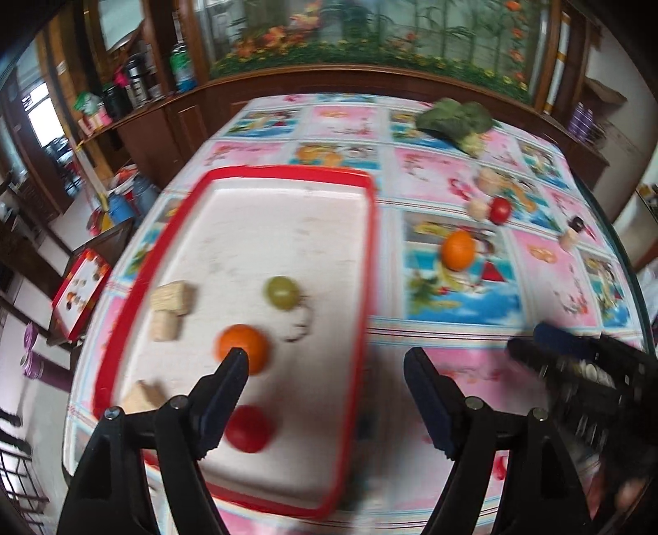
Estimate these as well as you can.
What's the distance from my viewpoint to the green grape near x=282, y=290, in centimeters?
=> about 17.8 centimeters
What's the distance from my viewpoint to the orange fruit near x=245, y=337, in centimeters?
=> about 15.2 centimeters
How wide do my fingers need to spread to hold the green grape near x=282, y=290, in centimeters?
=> about 2.5 centimeters
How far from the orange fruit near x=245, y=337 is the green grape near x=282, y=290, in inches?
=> about 1.7 inches
